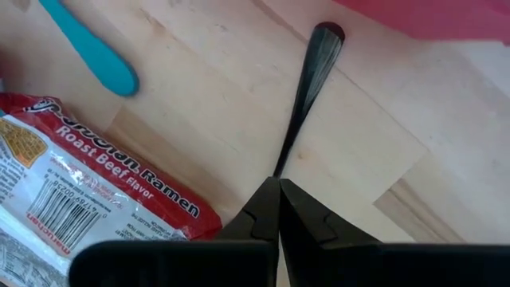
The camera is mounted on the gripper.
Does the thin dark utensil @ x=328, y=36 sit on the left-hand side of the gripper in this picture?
no

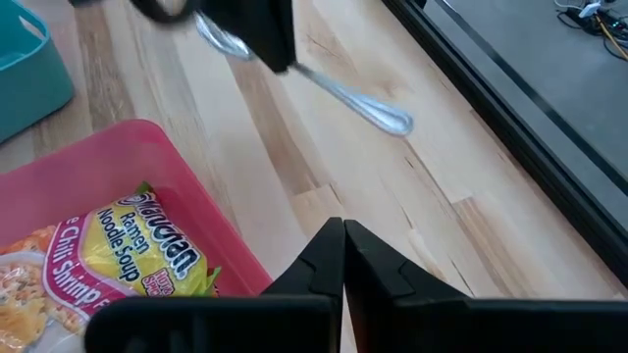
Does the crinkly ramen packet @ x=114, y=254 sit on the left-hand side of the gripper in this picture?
yes

